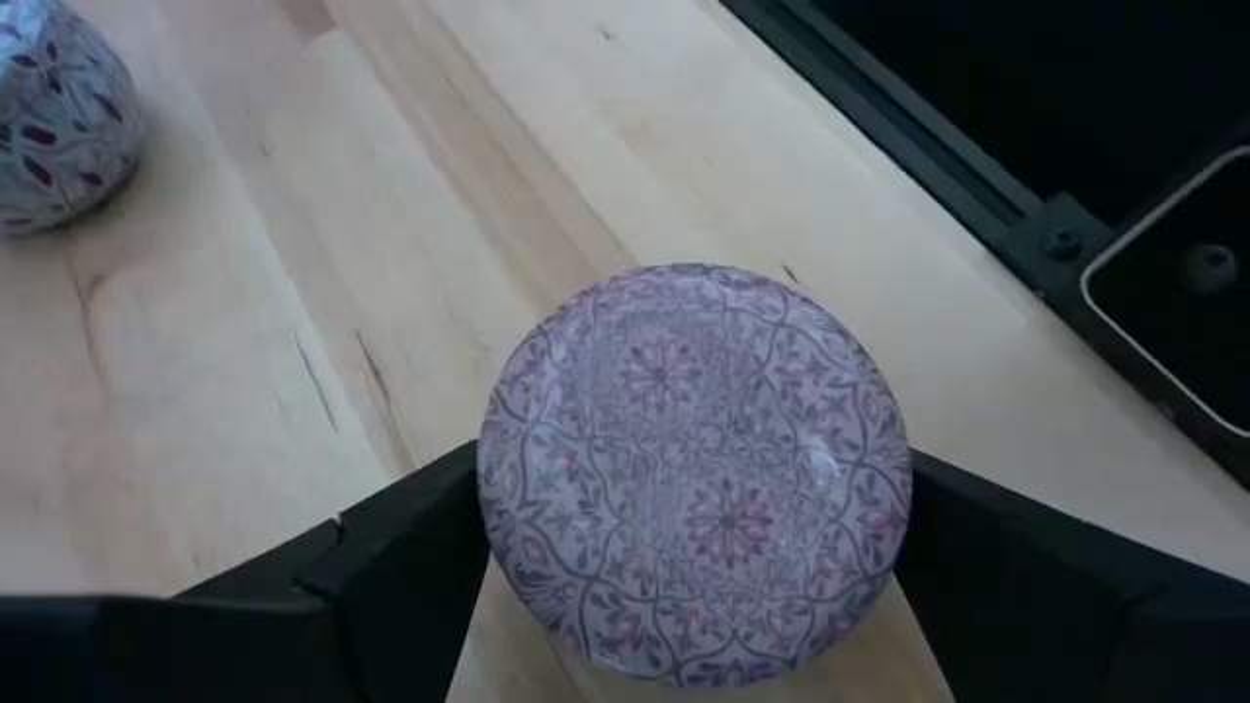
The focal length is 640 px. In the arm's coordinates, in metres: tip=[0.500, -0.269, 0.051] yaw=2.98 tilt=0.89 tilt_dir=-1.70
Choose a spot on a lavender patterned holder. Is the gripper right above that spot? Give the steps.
Lavender patterned holder: at (696, 469)
Spot straight below the gripper: (689, 468)
Error right in the image: about 0.000 m
Error up in the image: about -0.010 m
Image right, in the arm's axes = (cos(yaw), sin(yaw)) = (cos(2.98), sin(2.98)) = (-0.987, 0.161)
Image up, in the arm's axes = (-sin(yaw), cos(yaw)) = (-0.161, -0.987)
Move = error right * image right + error up * image up = 0.000 * (-0.987, 0.161) + (-0.010) * (-0.161, -0.987) = (0.002, 0.010) m
Target = tip + move = (0.500, -0.269) + (0.002, 0.010) = (0.502, -0.259) m
Length of the move = sqrt(0.002^2 + 0.010^2) = 0.010 m
Lined up (within 0.02 m)? 0.010 < 0.02, so yes
